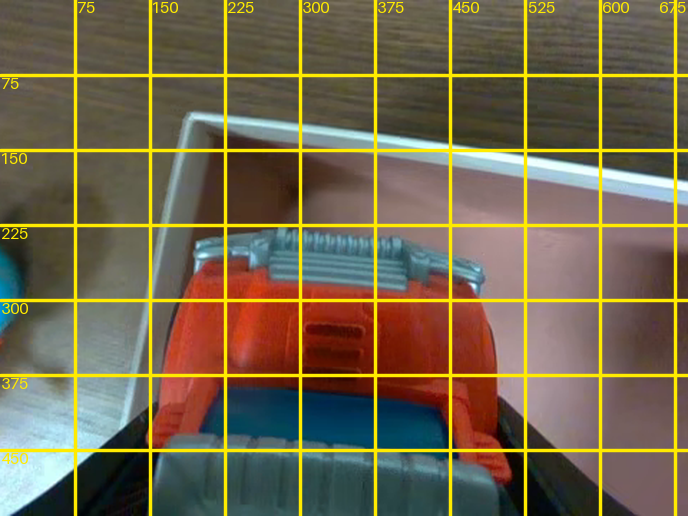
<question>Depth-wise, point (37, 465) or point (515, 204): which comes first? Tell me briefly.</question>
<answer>Point (515, 204), it seems.</answer>
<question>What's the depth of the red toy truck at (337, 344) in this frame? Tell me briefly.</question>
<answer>7.5 cm, roughly.</answer>
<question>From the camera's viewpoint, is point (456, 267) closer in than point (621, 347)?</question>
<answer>Yes</answer>
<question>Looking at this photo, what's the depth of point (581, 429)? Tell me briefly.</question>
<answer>Estimated at 18.1 cm.</answer>
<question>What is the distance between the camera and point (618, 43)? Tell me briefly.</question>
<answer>Depth: 18.5 cm.</answer>
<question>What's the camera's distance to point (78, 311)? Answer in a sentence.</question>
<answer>The camera is 22.1 cm from point (78, 311).</answer>
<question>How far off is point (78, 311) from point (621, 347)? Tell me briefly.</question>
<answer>About 23.8 cm.</answer>
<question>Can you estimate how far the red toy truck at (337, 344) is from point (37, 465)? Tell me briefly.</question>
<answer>roughly 23.1 cm</answer>
